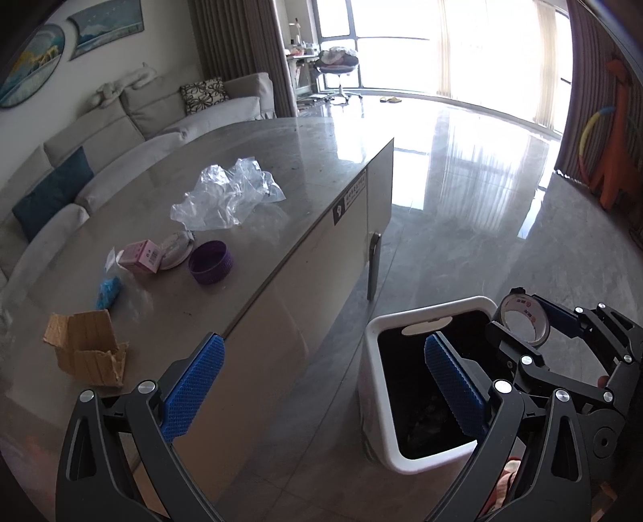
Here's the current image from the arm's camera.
further back: pixel (424, 134) or the grey stone counter at (295, 157)	pixel (424, 134)
proximity winner pixel (125, 335) vs pixel (381, 190)	pixel (125, 335)
lens-to-pixel (514, 150) distance (centimetres)	138.6
pixel (429, 268) depth (from camera) (centimetres)	71.8
pixel (307, 284) z distance from camera (centimetres)	29.7
distance from camera to pixel (117, 222) (centimetres)	36.8
